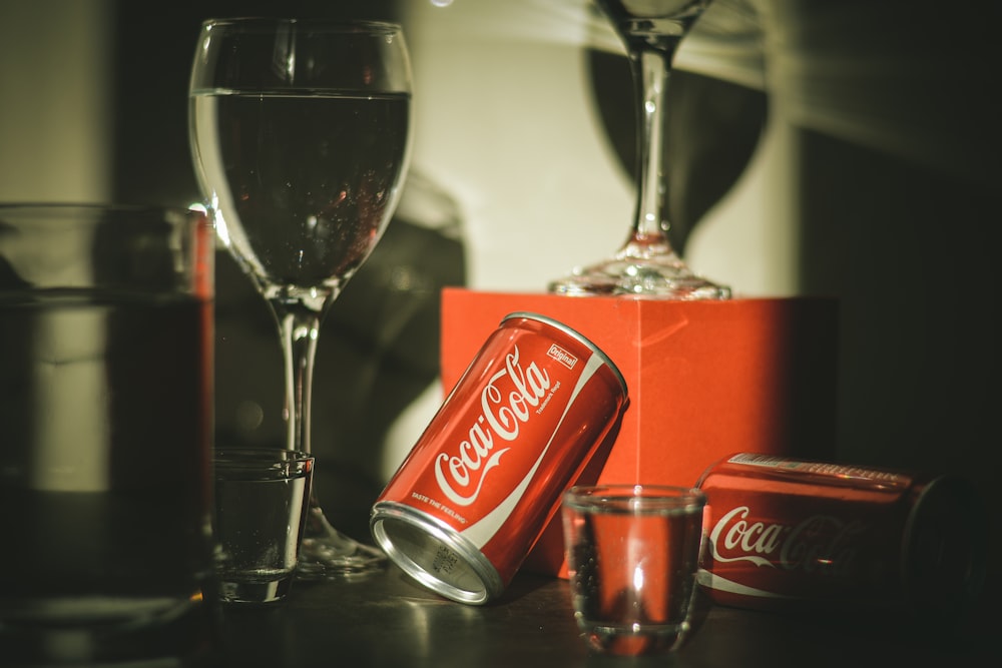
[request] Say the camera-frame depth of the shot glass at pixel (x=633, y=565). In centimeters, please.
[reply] 58 centimeters
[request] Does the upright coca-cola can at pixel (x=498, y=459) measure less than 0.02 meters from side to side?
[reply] no
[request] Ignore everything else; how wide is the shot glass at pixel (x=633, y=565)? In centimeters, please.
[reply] 5 centimeters
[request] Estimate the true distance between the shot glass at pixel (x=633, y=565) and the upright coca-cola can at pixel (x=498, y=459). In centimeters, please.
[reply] 7 centimeters
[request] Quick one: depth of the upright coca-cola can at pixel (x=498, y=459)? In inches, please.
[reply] 25 inches
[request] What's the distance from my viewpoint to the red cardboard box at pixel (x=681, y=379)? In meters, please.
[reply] 0.67 meters
